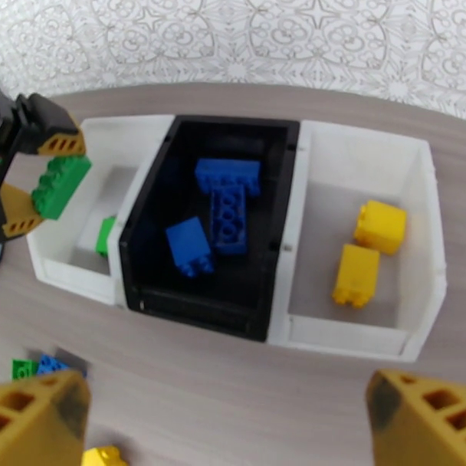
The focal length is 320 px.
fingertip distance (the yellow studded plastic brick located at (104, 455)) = 20.4 cm.
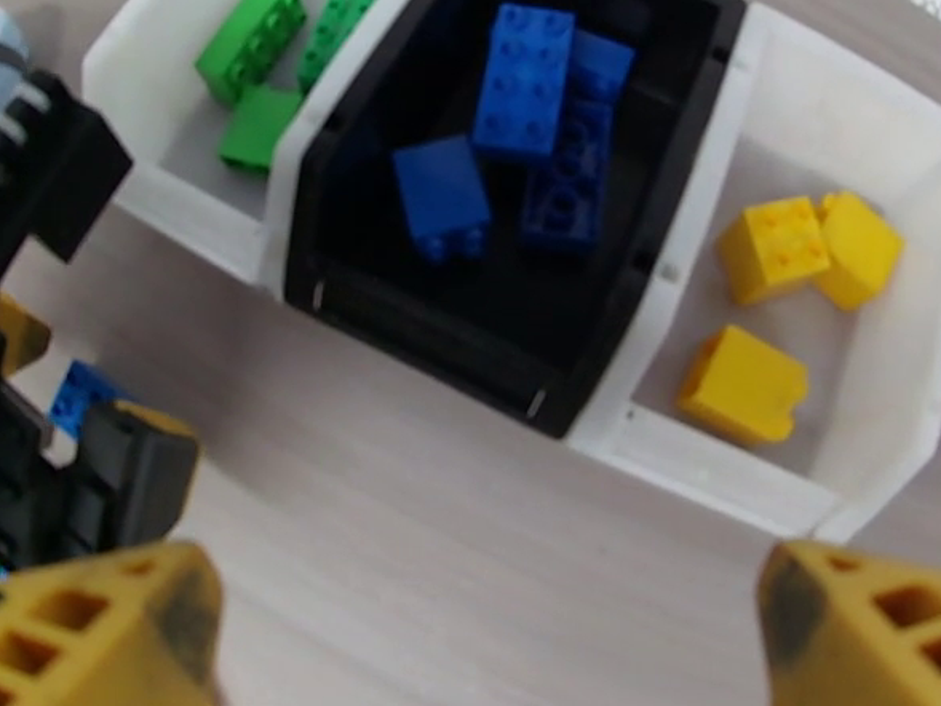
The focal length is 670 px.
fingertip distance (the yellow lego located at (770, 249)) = 19.5 cm.
